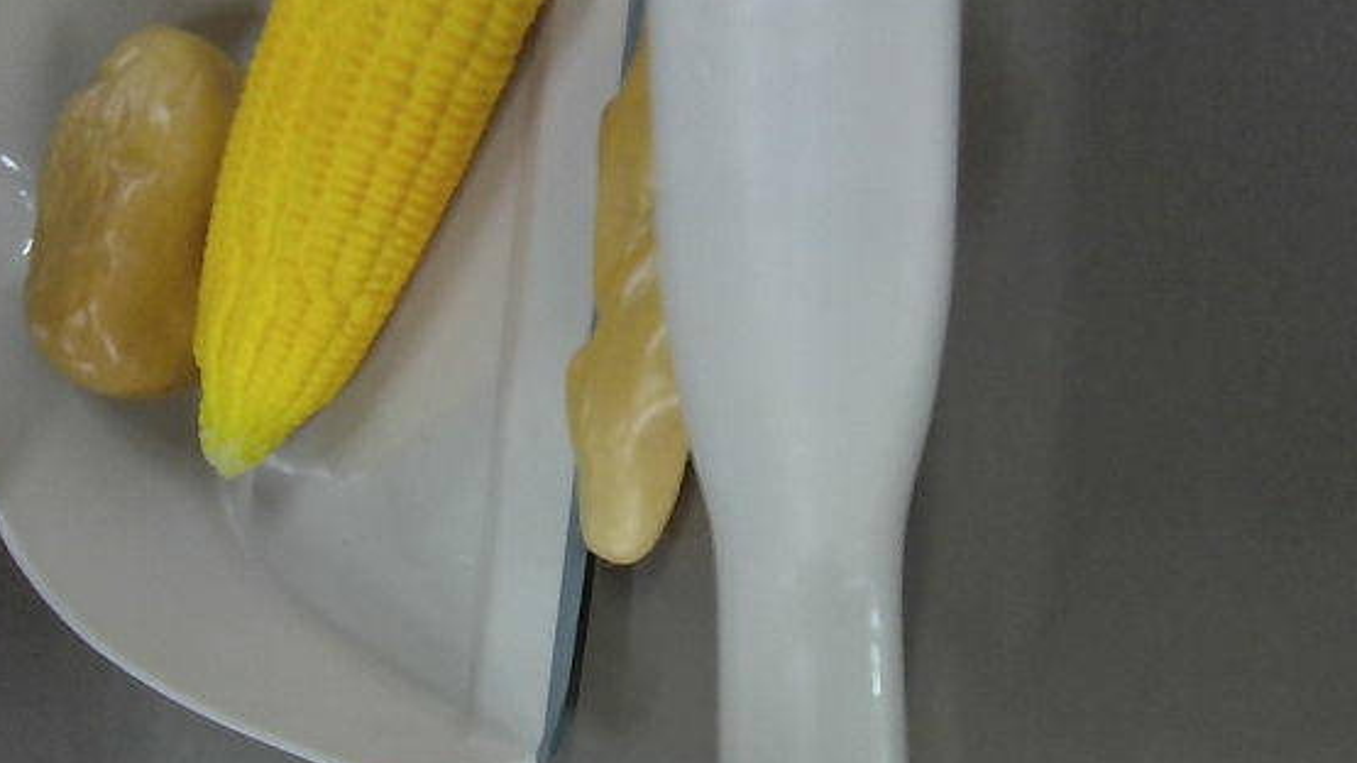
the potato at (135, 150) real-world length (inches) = 3.6
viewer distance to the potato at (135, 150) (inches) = 10.8
